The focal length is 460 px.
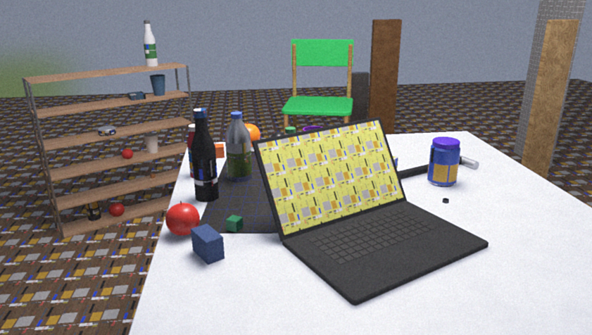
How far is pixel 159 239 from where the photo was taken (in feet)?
3.221

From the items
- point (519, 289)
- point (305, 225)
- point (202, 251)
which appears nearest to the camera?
point (519, 289)

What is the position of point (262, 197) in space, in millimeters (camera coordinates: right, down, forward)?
(-85, 77, 1173)

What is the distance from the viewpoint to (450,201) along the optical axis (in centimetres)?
114.5

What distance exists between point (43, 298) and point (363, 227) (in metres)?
1.513

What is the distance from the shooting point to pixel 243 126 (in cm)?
123.1

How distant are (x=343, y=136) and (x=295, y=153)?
139mm

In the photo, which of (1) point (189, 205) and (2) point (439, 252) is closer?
(2) point (439, 252)

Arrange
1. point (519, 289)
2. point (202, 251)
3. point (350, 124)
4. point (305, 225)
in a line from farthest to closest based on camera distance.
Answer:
point (350, 124) → point (305, 225) → point (202, 251) → point (519, 289)

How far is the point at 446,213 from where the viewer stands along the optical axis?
1085mm

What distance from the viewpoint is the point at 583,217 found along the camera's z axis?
1060 millimetres

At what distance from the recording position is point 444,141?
1206 mm

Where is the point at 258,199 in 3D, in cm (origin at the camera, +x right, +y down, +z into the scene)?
(-9.5, 8.1, 116.2)

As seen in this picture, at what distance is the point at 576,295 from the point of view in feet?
2.600

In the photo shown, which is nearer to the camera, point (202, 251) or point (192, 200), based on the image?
point (202, 251)

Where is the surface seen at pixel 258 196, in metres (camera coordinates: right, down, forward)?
(-0.096, 0.075, 1.177)

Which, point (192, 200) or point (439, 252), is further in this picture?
point (192, 200)

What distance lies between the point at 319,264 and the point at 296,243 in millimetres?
90

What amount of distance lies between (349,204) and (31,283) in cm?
160.1

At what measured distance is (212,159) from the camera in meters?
1.119

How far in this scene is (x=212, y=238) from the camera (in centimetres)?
88.3

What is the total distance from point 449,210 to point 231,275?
55.7 cm

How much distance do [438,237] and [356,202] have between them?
198mm
